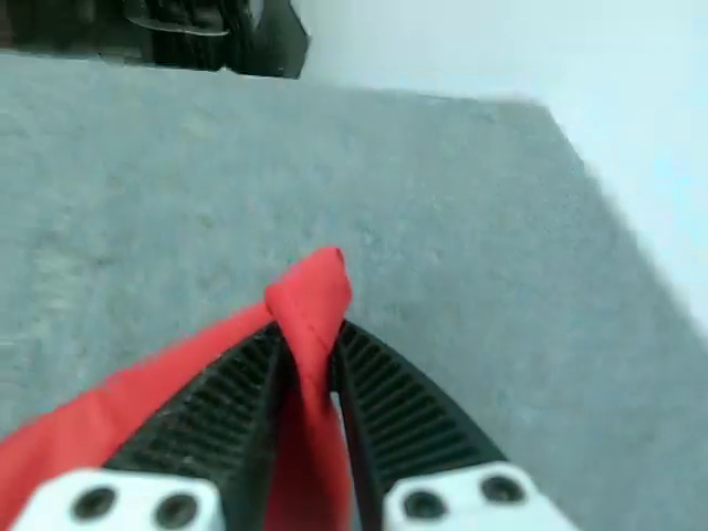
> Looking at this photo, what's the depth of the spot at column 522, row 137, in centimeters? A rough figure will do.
about 40 centimeters
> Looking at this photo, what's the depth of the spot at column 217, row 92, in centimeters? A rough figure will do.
about 35 centimeters
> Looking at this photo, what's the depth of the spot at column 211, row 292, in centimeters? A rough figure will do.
about 27 centimeters
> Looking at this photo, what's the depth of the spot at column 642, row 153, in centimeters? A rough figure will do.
about 37 centimeters
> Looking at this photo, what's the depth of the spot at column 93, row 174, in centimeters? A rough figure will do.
about 29 centimeters
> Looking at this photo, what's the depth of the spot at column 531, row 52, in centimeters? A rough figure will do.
about 43 centimeters
